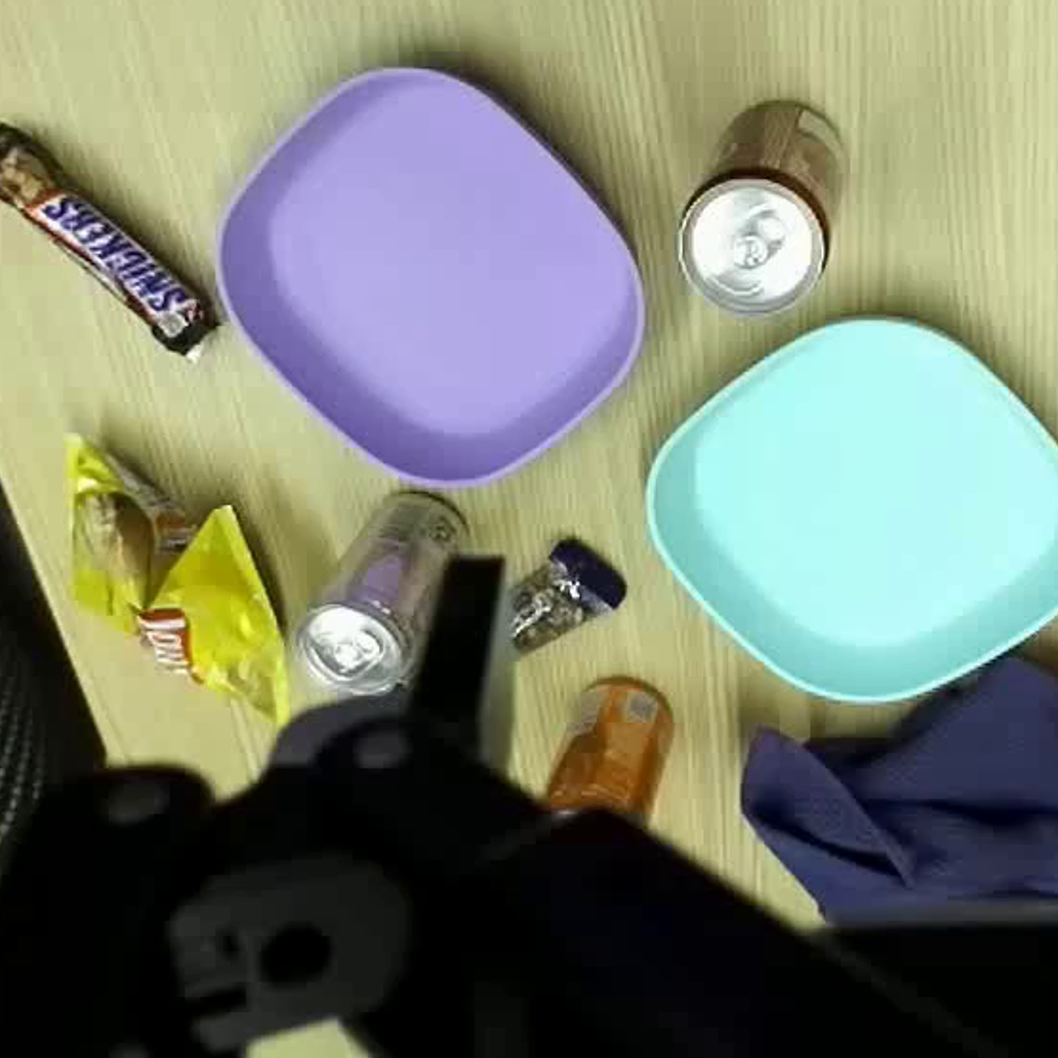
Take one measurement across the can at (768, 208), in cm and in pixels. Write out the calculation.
True size ≈ 5.0 cm
Opposite edges: (707, 178), (830, 239)
Apparent size = √((830 − 707)² + (239 − 178)²) = 137 px
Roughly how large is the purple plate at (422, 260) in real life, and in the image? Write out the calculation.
True size ≈ 18.6 cm
Opposite edges: (285, 135), (574, 423)
Apparent size = √((574 − 285)² + (423 − 135)²) = 408 px
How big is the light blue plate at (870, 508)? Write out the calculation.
True size ≈ 18.4 cm
Opposite edges: (747, 370), (992, 657)
Apparent size = √((992 − 747)² + (657 − 370)²) = 377 px
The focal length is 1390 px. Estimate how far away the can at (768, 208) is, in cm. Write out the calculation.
Distance from the camera = focal length × true size / apparent size = 1390 × 5.0 / 137 = 50.7 cm
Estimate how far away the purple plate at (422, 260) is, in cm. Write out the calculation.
Distance from the camera = focal length × true size / apparent size = 1390 × 18.6 / 408 = 63.4 cm
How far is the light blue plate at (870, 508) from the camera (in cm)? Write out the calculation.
Distance from the camera = focal length × true size / apparent size = 1390 × 18.4 / 377 = 67.8 cm
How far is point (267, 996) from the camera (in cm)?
10.3
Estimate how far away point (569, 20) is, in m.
0.59
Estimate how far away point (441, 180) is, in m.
0.64
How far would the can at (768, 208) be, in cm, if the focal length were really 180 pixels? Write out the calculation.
Distance from the camera = focal length × true size / apparent size = 180 × 5.0 / 137 = 6.6 cm
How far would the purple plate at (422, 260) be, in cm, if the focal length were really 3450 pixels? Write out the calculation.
Distance from the camera = focal length × true size / apparent size = 3450 × 18.6 / 408 = 157.3 cm
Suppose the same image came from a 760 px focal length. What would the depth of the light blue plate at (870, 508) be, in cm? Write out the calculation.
Distance from the camera = focal length × true size / apparent size = 760 × 18.4 / 377 = 37.1 cm
